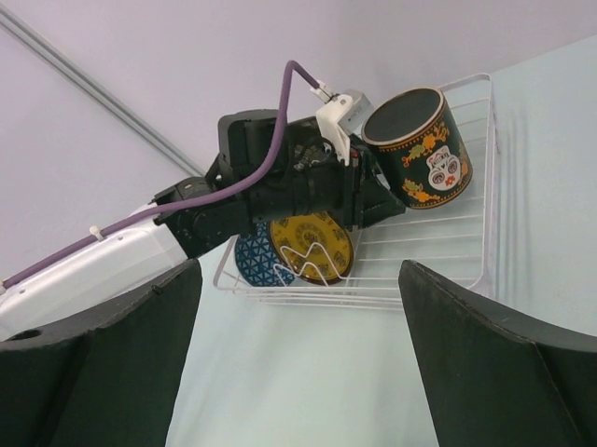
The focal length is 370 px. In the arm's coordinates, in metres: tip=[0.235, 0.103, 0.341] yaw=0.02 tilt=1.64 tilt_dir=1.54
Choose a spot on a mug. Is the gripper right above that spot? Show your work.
Mug: pixel (424, 154)
Where the gripper would land: (512, 437)
Offset right in the picture ≈ 0.040 m (as if seen from straight overhead; perspective puts the point's pixel left of the landing spot)
Offset up in the picture ≈ 0.233 m
Picture right, in the arm's axes = (cos(yaw), sin(yaw)) = (cos(0.02), sin(0.02)) = (1.000, 0.020)
Picture up, in the arm's axes = (-sin(yaw), cos(yaw)) = (-0.020, 1.000)
Move = offset right · picture right + offset up · picture up = 0.040 · (1.000, 0.020) + 0.233 · (-0.020, 1.000) = (0.035, 0.234) m
Target = tip + move = (0.235, 0.103) + (0.035, 0.234) = (0.270, 0.337) m
Length of the move = √(0.035² + 0.234²) = 0.237 m
Lined up (within 0.02 m)? 0.237 ≥ 0.02, so no
